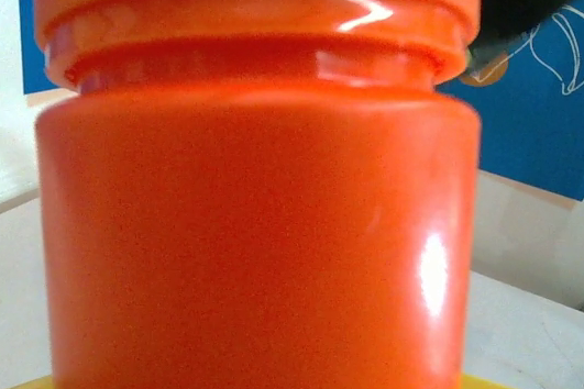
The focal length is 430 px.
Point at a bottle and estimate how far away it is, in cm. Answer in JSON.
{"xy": [256, 284], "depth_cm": 4.8}
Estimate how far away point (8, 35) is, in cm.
45.7
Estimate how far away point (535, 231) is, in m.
0.609
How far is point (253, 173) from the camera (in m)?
0.046
